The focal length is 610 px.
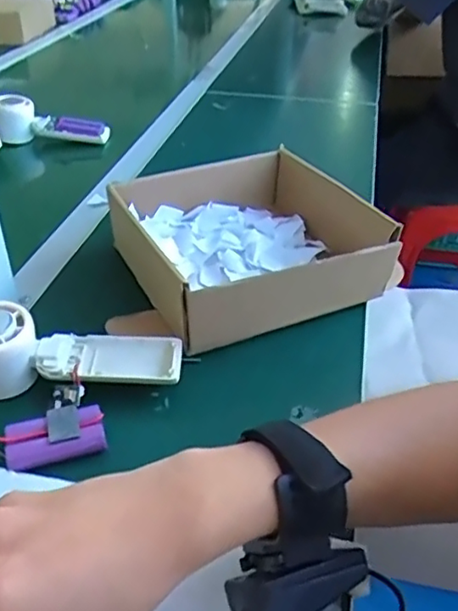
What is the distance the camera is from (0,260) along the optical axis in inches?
19.41

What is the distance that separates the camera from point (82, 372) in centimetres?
46.0

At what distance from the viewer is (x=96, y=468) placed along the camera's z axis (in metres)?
0.417

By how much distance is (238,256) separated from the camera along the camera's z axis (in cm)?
57.9

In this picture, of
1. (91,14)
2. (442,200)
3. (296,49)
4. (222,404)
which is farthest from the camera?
(296,49)

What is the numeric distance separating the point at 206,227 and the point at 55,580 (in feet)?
1.391

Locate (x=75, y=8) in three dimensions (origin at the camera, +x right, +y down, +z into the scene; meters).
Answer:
(-0.403, -0.783, 1.571)

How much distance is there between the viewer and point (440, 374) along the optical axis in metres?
1.113

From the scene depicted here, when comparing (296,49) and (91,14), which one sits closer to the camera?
(91,14)

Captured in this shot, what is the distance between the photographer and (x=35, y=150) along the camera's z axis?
2.925 feet

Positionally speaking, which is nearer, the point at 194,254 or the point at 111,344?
the point at 111,344

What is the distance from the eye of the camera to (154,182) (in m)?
0.636

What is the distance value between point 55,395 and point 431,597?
0.876 m

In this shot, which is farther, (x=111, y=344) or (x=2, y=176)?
(x=2, y=176)

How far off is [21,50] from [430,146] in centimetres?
89.6

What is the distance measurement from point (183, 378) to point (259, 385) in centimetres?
6.2

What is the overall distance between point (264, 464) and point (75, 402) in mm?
189

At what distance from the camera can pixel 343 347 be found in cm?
52.3

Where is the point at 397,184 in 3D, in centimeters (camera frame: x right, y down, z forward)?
(36.8, -26.5, 133.9)

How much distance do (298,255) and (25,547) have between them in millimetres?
413

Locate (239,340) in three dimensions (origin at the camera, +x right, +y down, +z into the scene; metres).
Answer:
(0.009, 0.030, 0.519)

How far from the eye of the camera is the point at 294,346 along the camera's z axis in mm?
520

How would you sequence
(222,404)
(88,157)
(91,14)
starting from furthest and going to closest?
(91,14) → (88,157) → (222,404)
